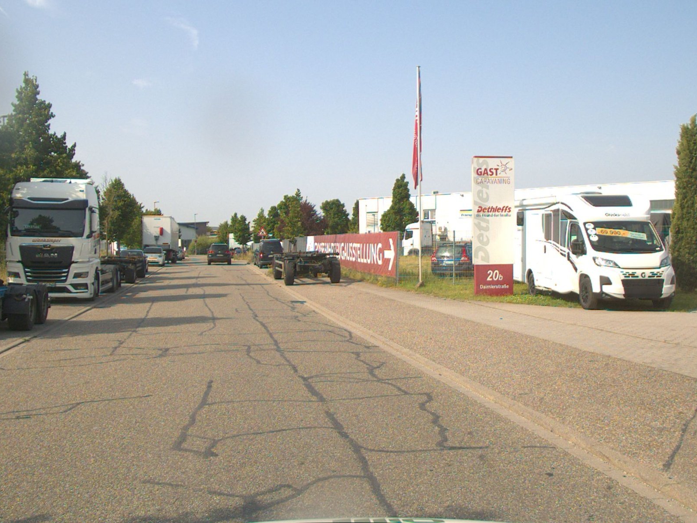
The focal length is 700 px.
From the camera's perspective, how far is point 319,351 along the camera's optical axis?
37.1 ft

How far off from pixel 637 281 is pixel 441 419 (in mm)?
11148

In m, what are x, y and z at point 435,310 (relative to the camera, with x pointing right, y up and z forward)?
(2.13, -1.15, 17.14)

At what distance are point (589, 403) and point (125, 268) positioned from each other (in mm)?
30042

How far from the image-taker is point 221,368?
9.71 meters

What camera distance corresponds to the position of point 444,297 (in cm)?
2084

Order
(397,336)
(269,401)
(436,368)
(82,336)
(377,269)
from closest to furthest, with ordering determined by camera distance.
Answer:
(269,401) → (436,368) → (397,336) → (82,336) → (377,269)

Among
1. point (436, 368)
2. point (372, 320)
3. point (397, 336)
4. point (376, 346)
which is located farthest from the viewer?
point (372, 320)

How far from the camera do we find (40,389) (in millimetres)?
8442

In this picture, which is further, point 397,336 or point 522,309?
point 522,309

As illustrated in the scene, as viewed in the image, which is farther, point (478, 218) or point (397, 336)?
point (478, 218)

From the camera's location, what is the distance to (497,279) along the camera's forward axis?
20915 millimetres

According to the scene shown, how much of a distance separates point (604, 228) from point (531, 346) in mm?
7478

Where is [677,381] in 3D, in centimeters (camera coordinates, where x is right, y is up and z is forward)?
(369, -128, 789)

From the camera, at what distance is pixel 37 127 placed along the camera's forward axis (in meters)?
27.9

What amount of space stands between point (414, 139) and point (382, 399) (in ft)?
64.3

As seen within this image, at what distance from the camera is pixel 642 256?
1633 cm

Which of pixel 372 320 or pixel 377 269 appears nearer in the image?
pixel 372 320

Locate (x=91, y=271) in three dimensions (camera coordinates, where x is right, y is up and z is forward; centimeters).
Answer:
(-812, -31, 2227)

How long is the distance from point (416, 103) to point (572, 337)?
1571 centimetres

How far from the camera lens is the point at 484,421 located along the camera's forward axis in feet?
21.6

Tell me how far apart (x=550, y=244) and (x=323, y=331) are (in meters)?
7.95

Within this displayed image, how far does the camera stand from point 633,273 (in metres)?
16.1
